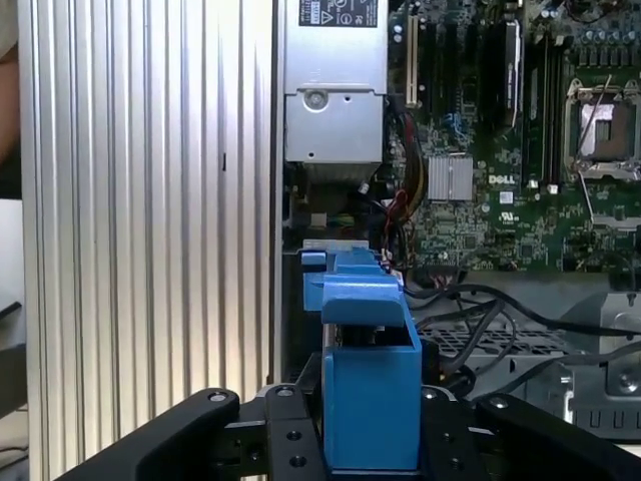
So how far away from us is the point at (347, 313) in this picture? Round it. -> About 10 cm.
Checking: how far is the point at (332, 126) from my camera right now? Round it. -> About 25 cm.
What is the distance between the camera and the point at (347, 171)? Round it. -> About 29 cm.
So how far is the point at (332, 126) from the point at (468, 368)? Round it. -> About 22 cm.
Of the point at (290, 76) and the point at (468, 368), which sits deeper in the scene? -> The point at (468, 368).
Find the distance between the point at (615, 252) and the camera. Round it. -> About 40 cm.
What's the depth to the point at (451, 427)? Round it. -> About 10 cm.
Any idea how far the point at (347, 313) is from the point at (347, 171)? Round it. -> About 21 cm.
